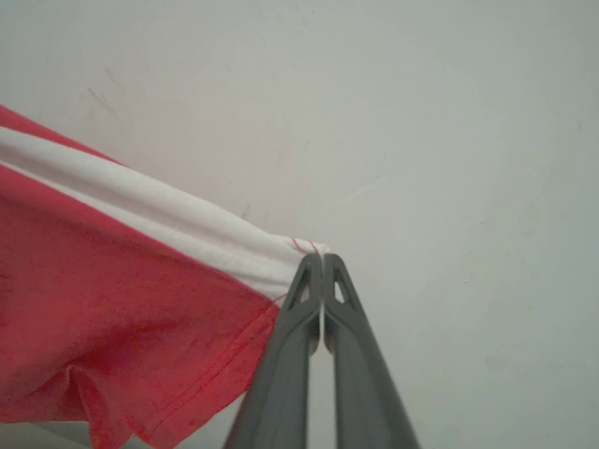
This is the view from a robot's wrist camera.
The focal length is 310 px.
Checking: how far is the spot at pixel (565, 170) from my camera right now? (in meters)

0.229

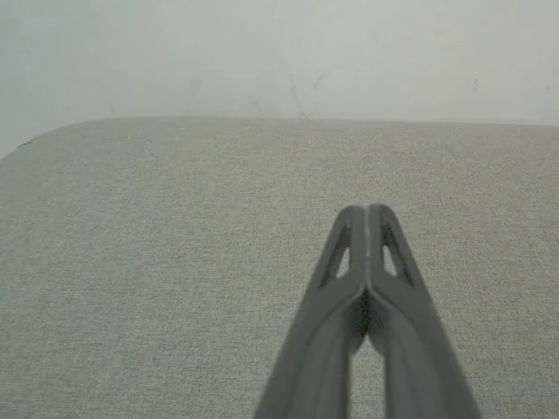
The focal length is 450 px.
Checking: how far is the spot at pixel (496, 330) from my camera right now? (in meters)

0.247

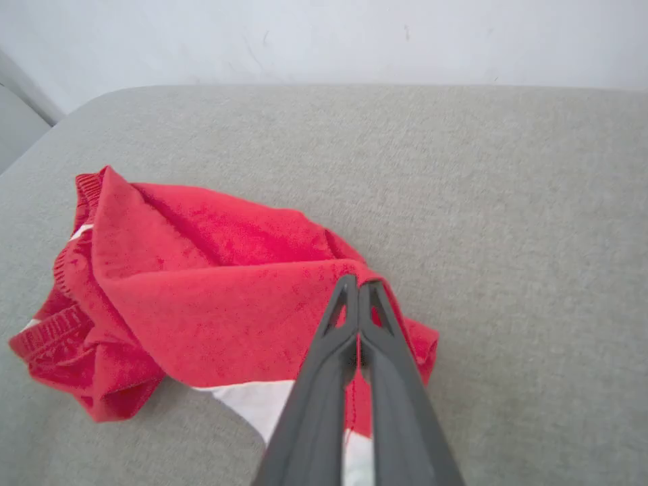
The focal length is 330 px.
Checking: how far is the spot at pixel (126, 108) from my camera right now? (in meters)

0.480

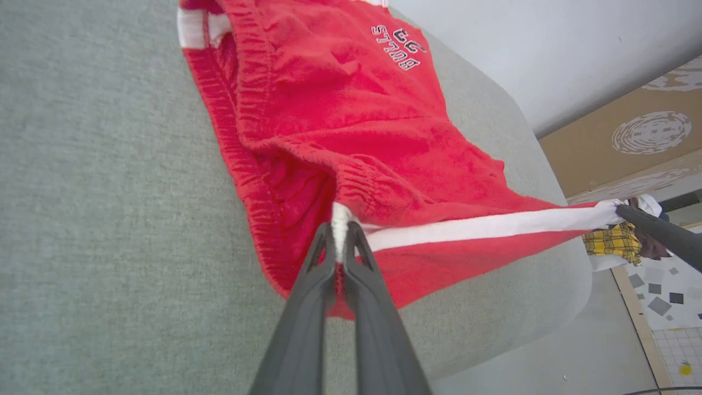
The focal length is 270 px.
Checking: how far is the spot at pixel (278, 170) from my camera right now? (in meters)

0.155

